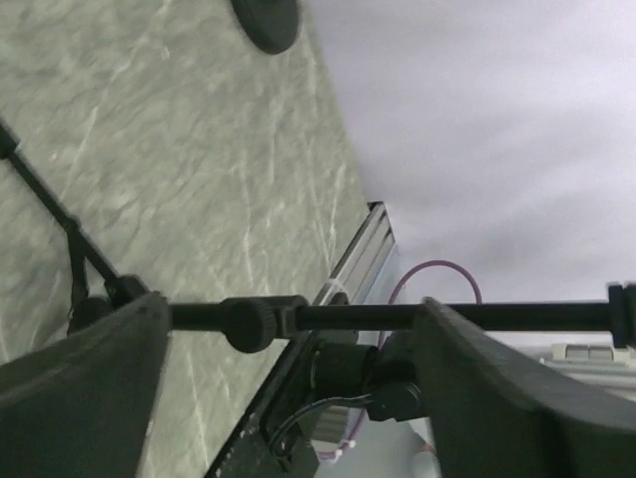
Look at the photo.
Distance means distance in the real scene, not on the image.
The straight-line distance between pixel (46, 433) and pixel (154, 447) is 0.29 m.
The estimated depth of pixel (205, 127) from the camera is 0.41 m.
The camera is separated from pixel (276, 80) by 0.51 m.
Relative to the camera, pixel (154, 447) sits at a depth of 0.34 m.
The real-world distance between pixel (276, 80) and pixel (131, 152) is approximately 0.21 m.
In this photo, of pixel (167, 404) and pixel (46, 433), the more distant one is pixel (167, 404).
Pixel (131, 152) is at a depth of 0.34 m.
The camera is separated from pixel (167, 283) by 0.36 m.
